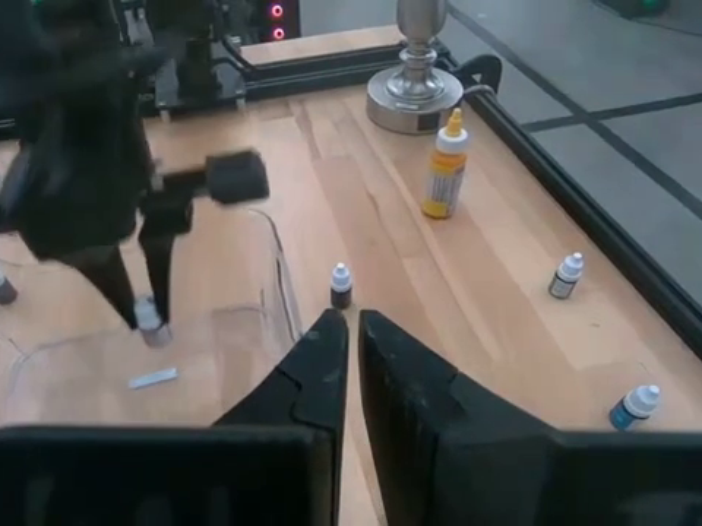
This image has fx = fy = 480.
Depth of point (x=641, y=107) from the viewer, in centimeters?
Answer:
Estimated at 247.0 cm.
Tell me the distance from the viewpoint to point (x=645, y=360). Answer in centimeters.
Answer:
Point (x=645, y=360) sits about 39.3 cm away.
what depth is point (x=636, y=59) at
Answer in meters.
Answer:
It's roughly 2.858 m from the lens.
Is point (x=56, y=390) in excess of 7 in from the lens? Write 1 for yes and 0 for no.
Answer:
1
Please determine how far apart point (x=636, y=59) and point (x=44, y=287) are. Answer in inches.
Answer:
Approximately 130.5 in.
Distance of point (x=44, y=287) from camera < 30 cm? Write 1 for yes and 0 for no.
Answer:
0
